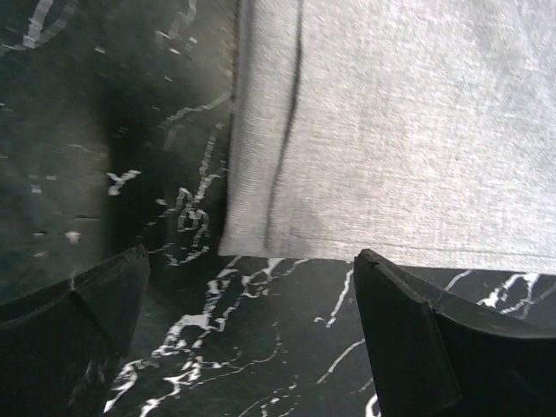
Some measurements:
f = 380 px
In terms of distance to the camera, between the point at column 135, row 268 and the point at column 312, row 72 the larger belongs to the point at column 312, row 72.
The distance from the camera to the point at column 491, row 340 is 6 centimeters.
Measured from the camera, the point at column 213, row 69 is 16 centimeters away.
